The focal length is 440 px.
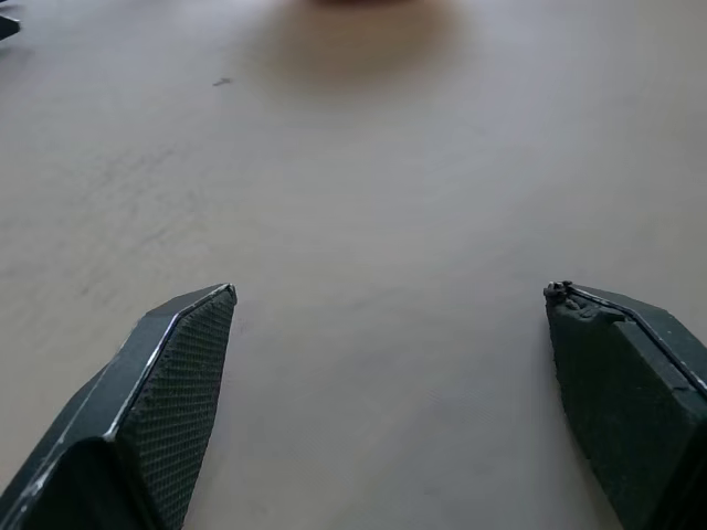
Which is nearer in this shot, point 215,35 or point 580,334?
point 580,334

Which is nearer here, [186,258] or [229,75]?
[186,258]

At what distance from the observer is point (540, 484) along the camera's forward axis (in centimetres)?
8.4

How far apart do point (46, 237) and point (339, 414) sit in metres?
0.11

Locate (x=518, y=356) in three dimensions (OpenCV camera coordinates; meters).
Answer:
(0.038, 0.020, 0.098)

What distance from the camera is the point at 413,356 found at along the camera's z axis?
0.327 ft

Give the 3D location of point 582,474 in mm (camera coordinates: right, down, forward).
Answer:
(46, 40, 84)

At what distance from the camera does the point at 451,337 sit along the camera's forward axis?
101 millimetres

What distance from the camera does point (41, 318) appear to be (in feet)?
0.39

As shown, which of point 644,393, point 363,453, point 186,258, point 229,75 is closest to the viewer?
point 644,393

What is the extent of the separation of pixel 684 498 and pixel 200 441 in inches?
2.99

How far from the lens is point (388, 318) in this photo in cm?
10.5

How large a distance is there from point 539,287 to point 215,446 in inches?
3.26

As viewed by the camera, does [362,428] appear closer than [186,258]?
Yes

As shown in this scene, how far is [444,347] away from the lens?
0.10 m

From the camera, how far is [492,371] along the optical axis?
0.317 ft

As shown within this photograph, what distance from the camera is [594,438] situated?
7.6cm

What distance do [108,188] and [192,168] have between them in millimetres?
29

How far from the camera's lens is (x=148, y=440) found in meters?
0.06

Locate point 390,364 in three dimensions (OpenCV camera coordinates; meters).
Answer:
(0.010, 0.022, 0.099)

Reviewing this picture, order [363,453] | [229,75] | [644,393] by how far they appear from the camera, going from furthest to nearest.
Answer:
[229,75] → [363,453] → [644,393]

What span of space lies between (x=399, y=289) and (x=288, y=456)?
0.05 meters
